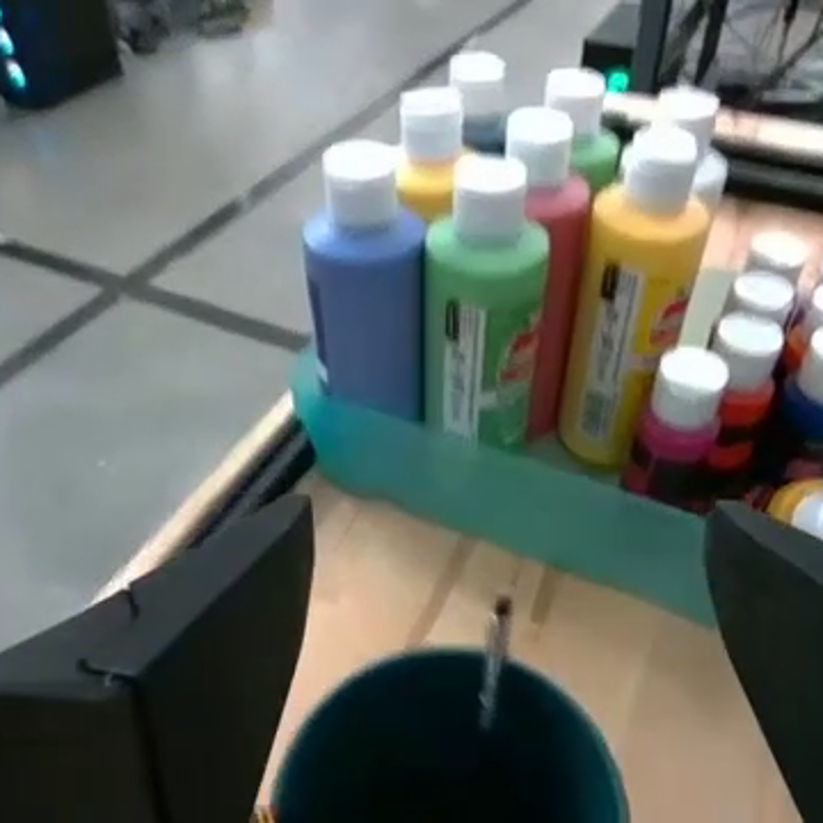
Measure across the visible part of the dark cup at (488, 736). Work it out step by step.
Real span ≈ 7.3 cm
Edges: (298, 736), (602, 736)
Span in pixels = 602 − 298 = 304 px
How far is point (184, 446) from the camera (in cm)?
153.4
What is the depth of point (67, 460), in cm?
150.7
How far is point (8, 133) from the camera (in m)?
2.642
